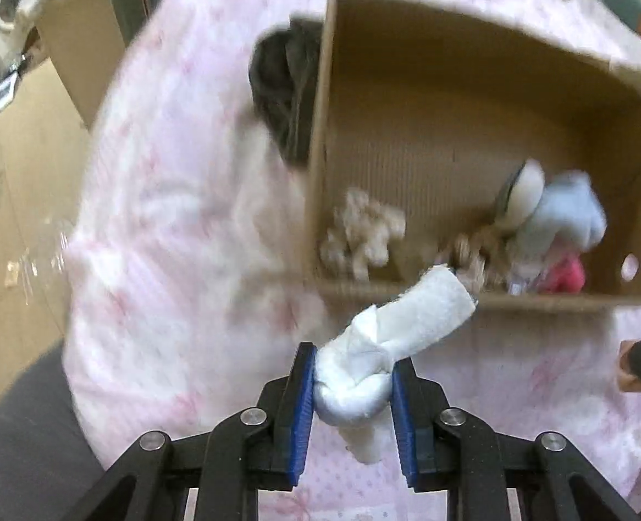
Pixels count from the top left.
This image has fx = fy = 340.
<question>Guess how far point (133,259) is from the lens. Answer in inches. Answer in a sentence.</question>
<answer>Point (133,259) lies at roughly 9.4 in from the camera.</answer>
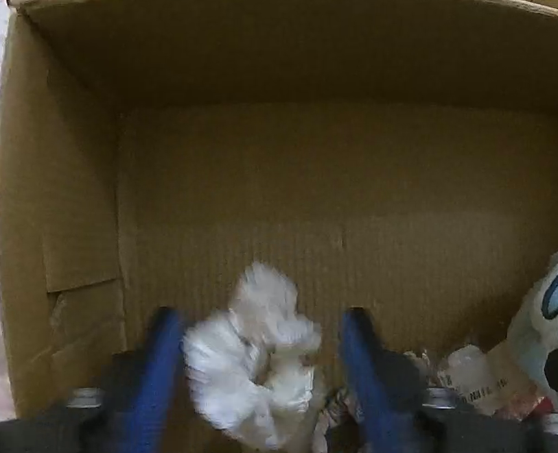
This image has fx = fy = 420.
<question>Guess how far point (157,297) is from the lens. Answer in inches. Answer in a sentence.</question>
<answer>Point (157,297) lies at roughly 7.5 in from the camera.</answer>
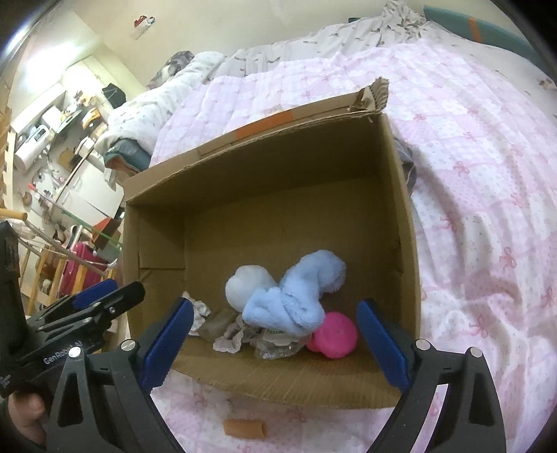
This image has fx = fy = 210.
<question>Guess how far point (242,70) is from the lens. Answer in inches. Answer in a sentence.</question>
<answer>Point (242,70) lies at roughly 26.8 in from the camera.</answer>
